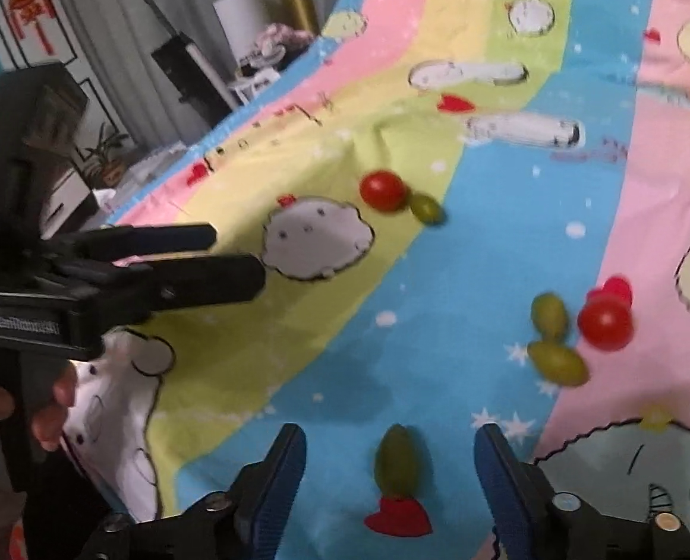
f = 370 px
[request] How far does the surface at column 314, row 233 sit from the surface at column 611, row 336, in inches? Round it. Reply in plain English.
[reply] The distance of the surface at column 611, row 336 from the surface at column 314, row 233 is about 8 inches.
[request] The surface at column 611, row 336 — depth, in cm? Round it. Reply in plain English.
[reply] The distance between the lens and the surface at column 611, row 336 is 14 centimetres.
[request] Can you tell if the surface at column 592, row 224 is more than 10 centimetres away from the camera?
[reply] Yes
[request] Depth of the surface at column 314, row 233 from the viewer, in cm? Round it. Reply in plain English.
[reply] Looking through the camera, the surface at column 314, row 233 is about 26 centimetres away.
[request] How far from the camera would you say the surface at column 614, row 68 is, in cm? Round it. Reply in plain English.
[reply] The range from the camera to the surface at column 614, row 68 is 36 centimetres.
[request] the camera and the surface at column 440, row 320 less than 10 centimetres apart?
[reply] No
